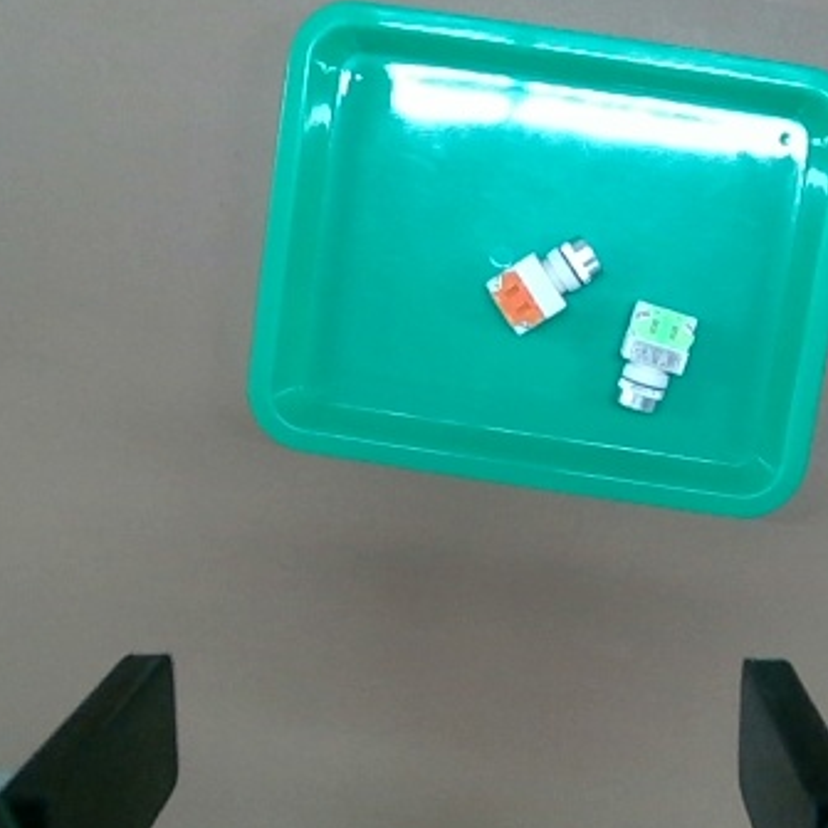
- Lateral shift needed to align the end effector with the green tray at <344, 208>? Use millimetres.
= 98 to the left
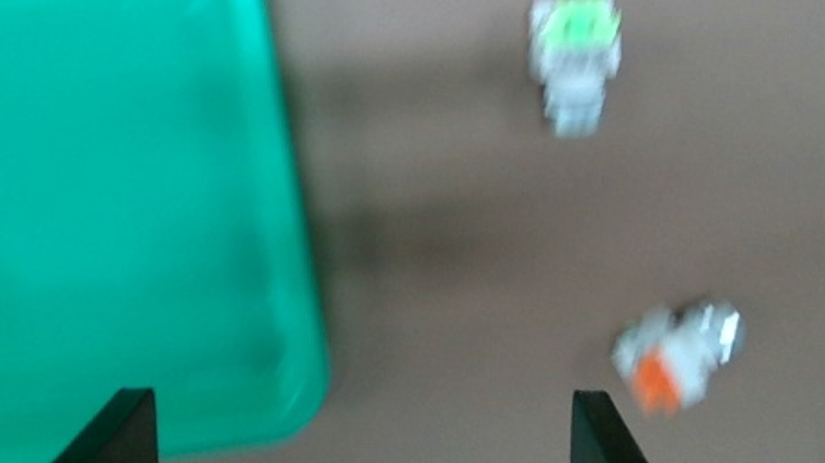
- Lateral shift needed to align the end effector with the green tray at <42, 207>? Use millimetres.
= 178 to the left
